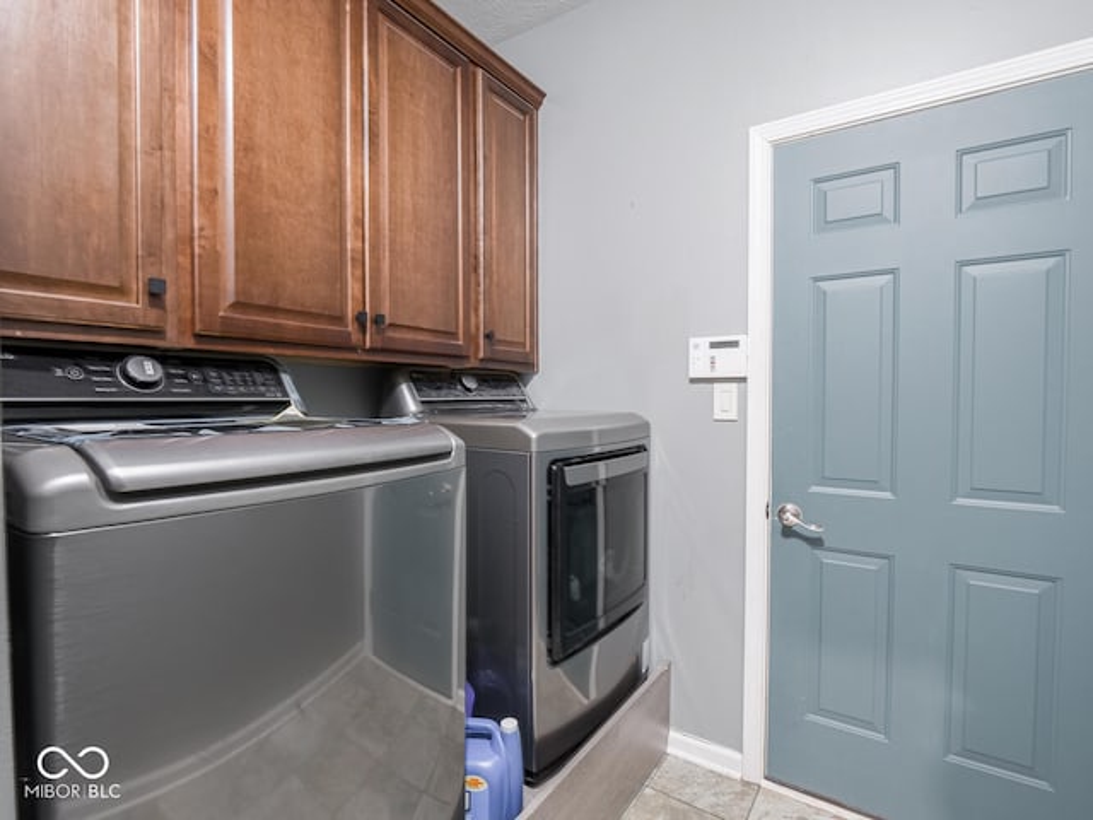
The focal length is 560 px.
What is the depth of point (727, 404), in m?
1.921
